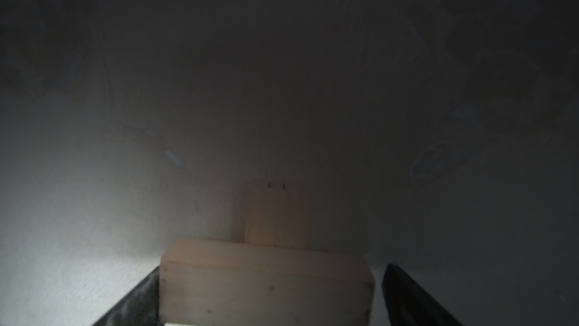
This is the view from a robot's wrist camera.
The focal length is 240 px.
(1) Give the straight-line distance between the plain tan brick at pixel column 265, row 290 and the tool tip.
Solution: Looks like 0.015 metres.
